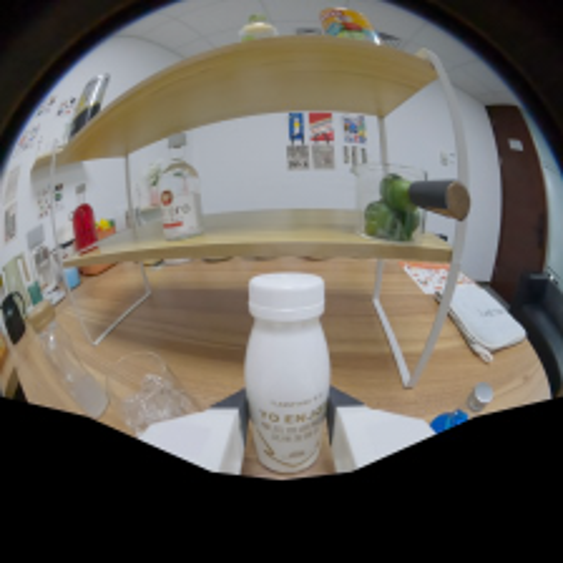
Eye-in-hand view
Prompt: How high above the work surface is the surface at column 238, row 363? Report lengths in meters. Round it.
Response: 0.00

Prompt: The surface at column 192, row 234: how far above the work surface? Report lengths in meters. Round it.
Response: 0.16

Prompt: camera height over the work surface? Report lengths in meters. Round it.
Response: 0.20

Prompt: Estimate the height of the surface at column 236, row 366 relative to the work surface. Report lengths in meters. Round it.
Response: 0.00

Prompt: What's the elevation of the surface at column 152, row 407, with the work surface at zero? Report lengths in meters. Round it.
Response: 0.07

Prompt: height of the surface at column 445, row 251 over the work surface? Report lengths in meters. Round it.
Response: 0.16

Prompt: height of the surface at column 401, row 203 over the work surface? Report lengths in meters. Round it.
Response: 0.19

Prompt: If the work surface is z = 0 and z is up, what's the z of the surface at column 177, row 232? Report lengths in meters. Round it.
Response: 0.17

